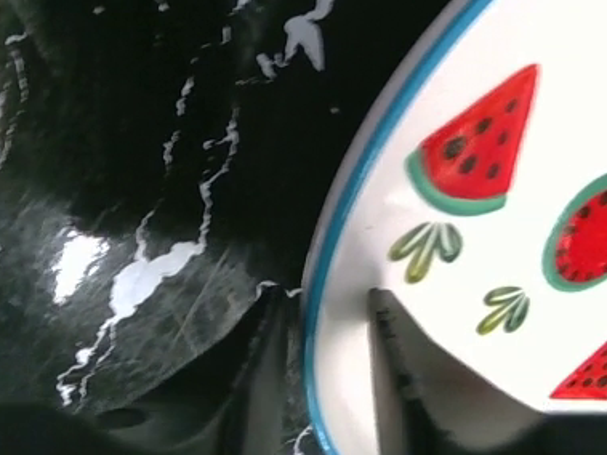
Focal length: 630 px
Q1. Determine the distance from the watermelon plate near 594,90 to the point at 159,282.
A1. 12cm

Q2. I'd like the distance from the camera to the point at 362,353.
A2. 16cm

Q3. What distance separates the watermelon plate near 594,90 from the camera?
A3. 14cm

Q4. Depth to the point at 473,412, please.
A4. 8cm

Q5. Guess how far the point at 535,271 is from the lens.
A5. 17cm

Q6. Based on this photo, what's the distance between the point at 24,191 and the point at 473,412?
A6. 11cm

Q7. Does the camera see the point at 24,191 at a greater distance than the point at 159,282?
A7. no

